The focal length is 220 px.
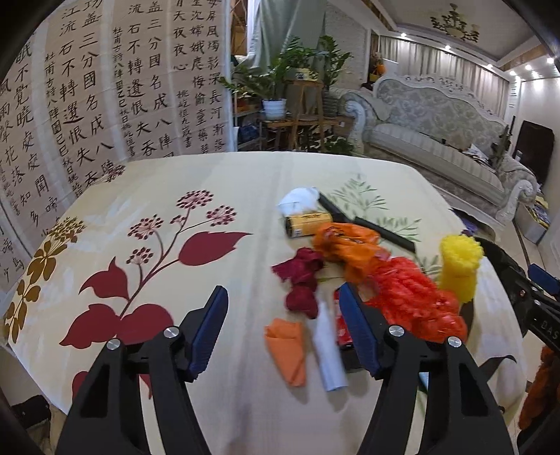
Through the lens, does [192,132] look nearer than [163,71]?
No

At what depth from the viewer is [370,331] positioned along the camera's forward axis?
0.074 m

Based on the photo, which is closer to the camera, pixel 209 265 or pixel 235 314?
pixel 235 314

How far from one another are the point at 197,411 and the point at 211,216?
0.739ft

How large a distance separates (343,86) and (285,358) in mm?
3807

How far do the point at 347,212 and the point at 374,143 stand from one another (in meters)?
1.569

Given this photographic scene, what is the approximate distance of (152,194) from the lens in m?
0.314

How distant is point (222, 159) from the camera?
1.358 feet

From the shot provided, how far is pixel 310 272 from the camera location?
0.178 m

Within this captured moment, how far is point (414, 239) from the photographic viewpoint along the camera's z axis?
0.247 meters

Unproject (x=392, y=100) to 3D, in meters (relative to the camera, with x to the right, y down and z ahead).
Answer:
(1.127, -1.393, 1.681)

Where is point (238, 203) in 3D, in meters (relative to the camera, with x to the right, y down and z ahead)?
(-0.062, -0.045, 0.293)

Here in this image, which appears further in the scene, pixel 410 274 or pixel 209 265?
pixel 209 265

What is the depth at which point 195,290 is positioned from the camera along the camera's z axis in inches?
7.32

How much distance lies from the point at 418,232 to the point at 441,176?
153.6cm

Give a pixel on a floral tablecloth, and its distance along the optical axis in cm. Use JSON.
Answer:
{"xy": [140, 217], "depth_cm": 26.6}

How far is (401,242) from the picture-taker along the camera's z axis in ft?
0.768

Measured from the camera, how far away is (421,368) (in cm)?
5.6
